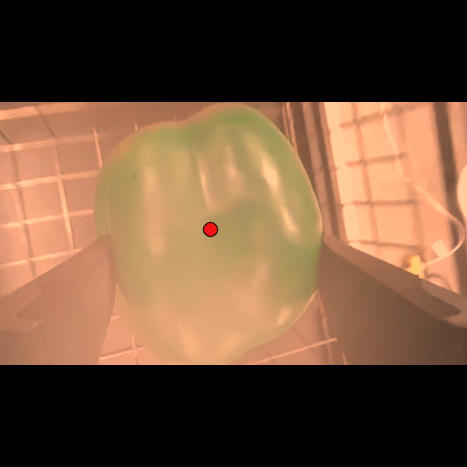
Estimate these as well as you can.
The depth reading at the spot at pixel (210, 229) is nine centimetres.
